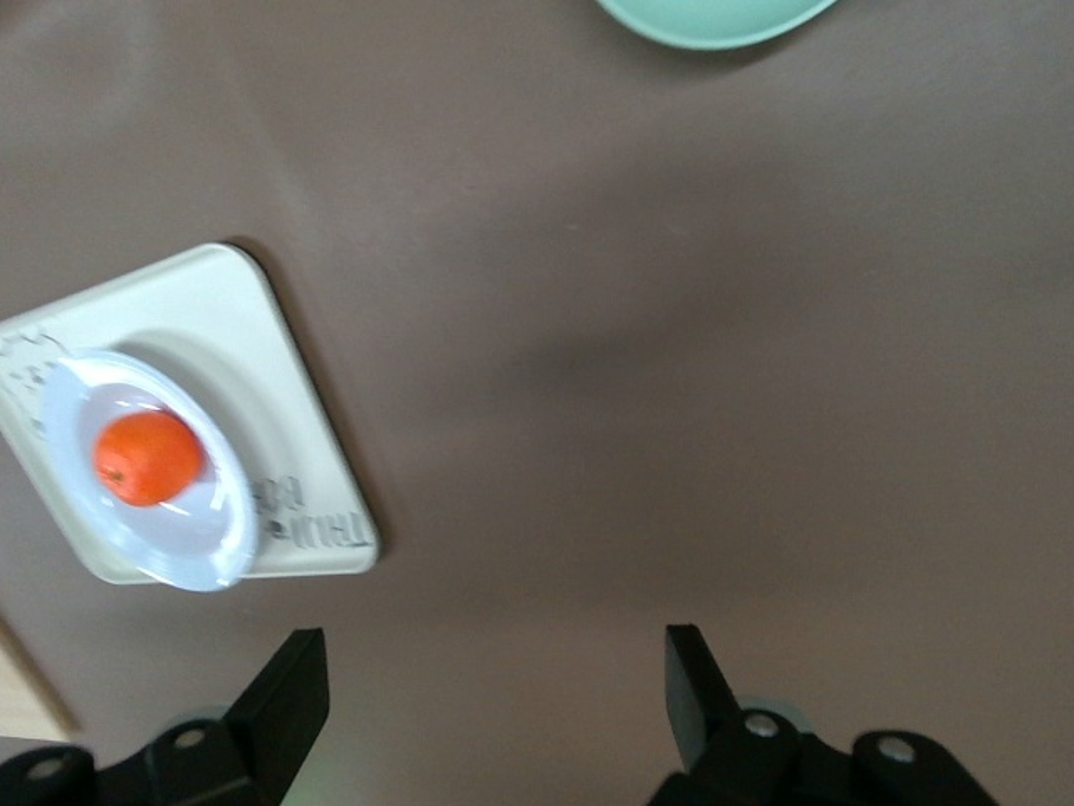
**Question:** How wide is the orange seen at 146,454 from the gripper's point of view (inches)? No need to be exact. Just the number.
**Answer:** 3

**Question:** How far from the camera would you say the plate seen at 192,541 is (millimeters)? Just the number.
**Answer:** 595

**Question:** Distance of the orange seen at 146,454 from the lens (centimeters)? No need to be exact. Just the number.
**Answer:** 48

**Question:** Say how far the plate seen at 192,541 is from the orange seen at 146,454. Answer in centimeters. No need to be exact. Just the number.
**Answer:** 14

